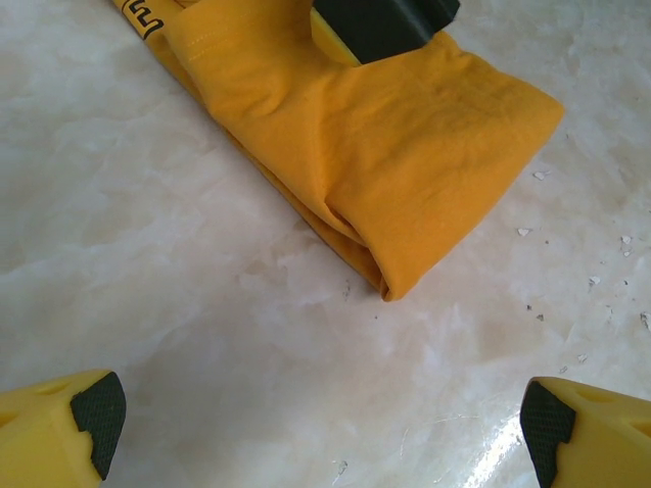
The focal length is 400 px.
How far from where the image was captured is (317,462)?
0.177 m

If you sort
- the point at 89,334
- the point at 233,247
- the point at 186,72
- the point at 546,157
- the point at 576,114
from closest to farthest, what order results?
1. the point at 89,334
2. the point at 233,247
3. the point at 186,72
4. the point at 546,157
5. the point at 576,114

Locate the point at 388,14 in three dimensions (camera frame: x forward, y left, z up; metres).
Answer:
(0.176, -0.028, 0.100)

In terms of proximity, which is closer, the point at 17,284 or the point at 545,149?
the point at 17,284

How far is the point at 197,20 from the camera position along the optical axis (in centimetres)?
20.8

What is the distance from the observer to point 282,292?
0.671 feet

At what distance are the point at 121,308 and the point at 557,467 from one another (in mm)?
175

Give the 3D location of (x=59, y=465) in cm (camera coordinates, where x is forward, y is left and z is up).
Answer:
(7.3, 5.0, -4.1)

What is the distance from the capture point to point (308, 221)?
220 millimetres

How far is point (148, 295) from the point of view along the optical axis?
18.8 cm

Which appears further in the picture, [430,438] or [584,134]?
[584,134]

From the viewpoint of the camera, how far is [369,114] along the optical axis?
0.757ft

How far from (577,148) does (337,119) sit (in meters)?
0.198

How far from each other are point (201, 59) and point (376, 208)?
0.123 m

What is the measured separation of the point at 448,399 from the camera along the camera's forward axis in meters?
0.202

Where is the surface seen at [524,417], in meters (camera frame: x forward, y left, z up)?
(0.095, -0.047, -0.041)

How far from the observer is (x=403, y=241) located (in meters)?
0.198

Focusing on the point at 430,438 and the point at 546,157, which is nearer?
the point at 430,438

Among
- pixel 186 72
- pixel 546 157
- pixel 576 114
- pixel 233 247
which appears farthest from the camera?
pixel 576 114

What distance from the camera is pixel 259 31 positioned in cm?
23.0

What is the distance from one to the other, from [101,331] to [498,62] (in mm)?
332

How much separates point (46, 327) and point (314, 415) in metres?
0.126

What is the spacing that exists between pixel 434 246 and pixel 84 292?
0.558ft
